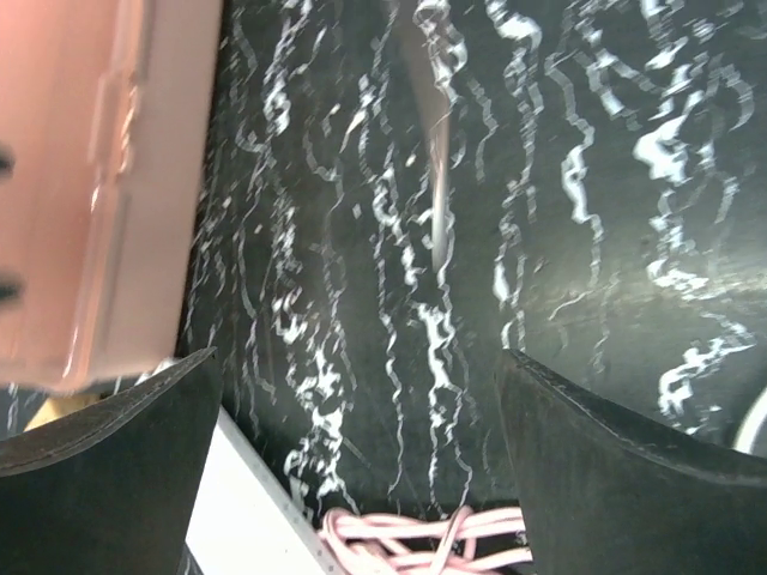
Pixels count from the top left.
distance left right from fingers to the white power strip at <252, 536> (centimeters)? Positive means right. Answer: -7.7
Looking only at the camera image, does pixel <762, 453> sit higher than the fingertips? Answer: no
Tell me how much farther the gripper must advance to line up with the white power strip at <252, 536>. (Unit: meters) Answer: 0.023
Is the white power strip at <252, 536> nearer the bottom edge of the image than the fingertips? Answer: yes
